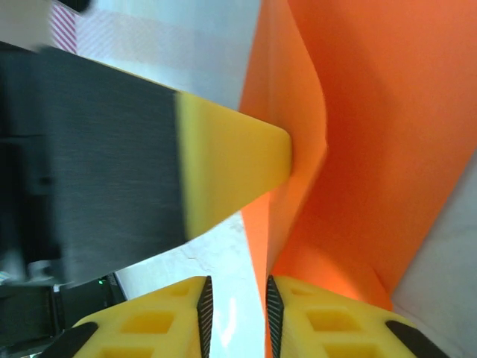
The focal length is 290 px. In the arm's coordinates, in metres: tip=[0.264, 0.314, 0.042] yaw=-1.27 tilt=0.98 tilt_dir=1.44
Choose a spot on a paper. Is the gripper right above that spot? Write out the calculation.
Paper: pixel (373, 150)
Spot straight below the gripper: (309, 265)
Error right in the picture ≈ 0.024 m
Error up in the picture ≈ 0.044 m
Picture right, in the arm's axes = (cos(yaw), sin(yaw)) = (cos(-1.27), sin(-1.27)) = (0.296, -0.955)
Picture up, in the arm's axes = (-sin(yaw), cos(yaw)) = (0.955, 0.296)
Move = error right · picture right + error up · picture up = 0.024 · (0.296, -0.955) + 0.044 · (0.955, 0.296) = (0.049, -0.010) m
Target = tip + move = (0.264, 0.314) + (0.049, -0.010) = (0.313, 0.304) m
Distance to move = √(0.049² + (-0.010)²) = 0.050 m
Lined up (within 0.02 m)? 0.050 ≥ 0.02, so no
